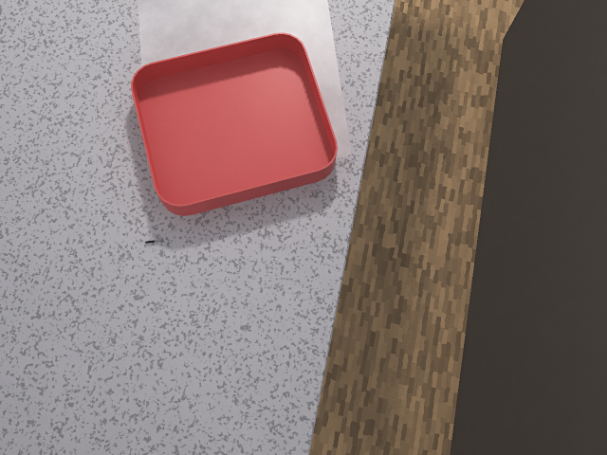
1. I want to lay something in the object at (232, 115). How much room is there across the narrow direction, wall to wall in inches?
8 inches.
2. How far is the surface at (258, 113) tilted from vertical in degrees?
90 deg.
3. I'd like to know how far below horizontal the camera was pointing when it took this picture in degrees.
73 deg.
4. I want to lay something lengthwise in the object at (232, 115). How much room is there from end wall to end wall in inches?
9 inches.
